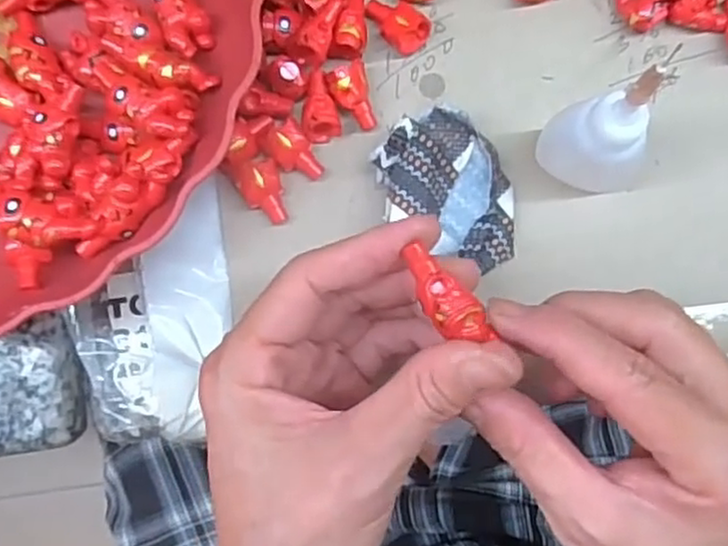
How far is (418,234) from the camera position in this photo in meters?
0.21

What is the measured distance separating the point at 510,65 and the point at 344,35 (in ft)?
0.22

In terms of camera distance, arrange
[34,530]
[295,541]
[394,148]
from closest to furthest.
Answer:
[295,541]
[394,148]
[34,530]

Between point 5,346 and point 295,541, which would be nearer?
point 295,541

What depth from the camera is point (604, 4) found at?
282 mm

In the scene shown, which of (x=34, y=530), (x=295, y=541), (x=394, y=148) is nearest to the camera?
(x=295, y=541)

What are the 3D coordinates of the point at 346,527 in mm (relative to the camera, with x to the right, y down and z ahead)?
(-5, 69, 193)

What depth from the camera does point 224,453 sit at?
20.7 centimetres

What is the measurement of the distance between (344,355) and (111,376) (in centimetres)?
10.4

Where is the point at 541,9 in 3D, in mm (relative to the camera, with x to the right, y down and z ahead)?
(71, -106, 282)

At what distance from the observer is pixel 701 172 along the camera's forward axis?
0.907 ft

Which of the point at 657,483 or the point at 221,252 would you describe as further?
the point at 221,252

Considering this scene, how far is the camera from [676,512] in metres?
0.19

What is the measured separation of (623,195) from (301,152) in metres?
0.13

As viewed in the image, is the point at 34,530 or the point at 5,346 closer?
the point at 5,346

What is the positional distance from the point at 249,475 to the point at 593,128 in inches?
5.88

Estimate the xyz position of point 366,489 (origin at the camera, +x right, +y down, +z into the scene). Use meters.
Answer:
(0.001, 0.058, 0.190)

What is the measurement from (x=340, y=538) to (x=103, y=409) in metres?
0.14

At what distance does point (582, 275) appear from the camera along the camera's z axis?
0.27 m

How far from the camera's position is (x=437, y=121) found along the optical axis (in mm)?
259

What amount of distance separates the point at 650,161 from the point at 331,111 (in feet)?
0.42

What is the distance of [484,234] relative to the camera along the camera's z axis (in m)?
0.27

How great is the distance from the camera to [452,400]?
19.2 cm
